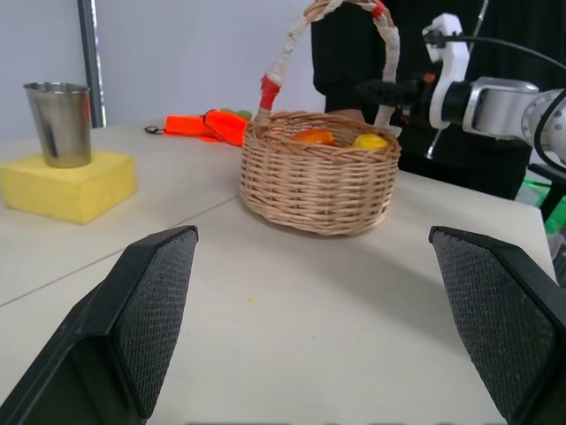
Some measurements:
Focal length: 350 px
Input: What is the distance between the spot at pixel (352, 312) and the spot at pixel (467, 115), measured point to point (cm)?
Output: approximately 24.1 centimetres
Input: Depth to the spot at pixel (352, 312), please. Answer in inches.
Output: approximately 11.7 inches
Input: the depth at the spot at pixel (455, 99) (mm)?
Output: approximately 371 millimetres
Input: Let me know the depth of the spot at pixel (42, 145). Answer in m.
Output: approximately 0.392 metres
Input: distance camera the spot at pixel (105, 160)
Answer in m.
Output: approximately 0.444 metres
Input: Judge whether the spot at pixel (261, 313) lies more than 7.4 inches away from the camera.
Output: yes
